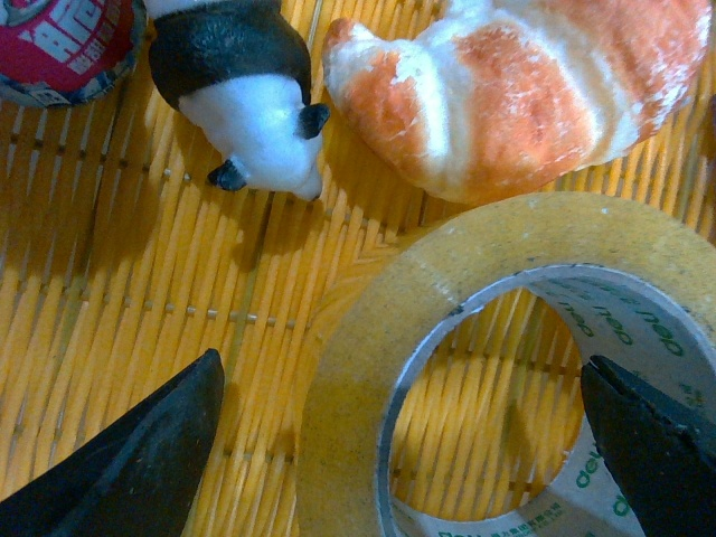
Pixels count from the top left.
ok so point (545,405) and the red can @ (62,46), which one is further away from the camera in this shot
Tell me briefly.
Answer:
Point (545,405) is farther.
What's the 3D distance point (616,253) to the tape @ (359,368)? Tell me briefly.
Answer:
roughly 5.8 centimeters
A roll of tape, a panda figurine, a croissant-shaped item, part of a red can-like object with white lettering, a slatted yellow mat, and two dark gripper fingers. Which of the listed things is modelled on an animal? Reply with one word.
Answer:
Panda
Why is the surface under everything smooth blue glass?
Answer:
It isn't; it's a slatted yellow mat.
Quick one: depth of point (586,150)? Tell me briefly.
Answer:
10.8 centimeters or so.
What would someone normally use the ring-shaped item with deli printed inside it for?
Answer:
Sticking things together
